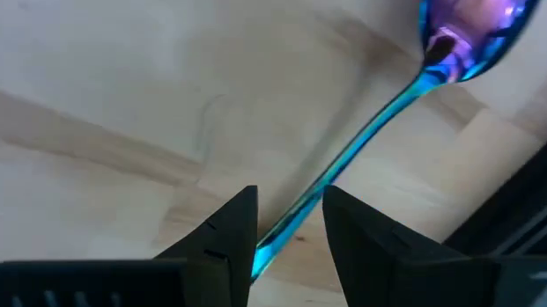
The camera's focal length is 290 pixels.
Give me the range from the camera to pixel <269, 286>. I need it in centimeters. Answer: 16.7 centimeters
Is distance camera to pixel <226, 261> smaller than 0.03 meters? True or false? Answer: false
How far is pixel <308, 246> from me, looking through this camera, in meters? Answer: 0.156 meters
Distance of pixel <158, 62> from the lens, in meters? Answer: 0.100 meters
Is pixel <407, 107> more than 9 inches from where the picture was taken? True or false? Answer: false
